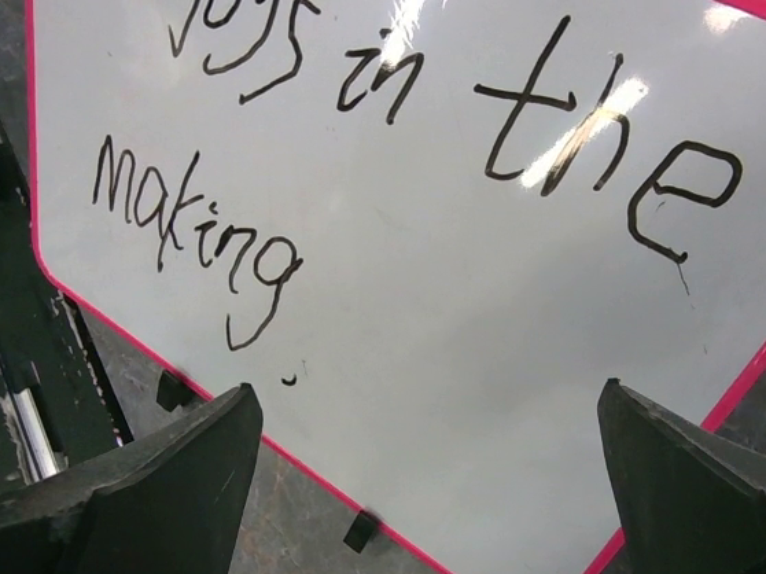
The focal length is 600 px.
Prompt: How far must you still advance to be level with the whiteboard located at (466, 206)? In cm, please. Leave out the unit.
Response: 11.7

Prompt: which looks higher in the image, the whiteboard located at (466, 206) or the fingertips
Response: the whiteboard located at (466, 206)

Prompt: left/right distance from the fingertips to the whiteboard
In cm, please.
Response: 1.4 right

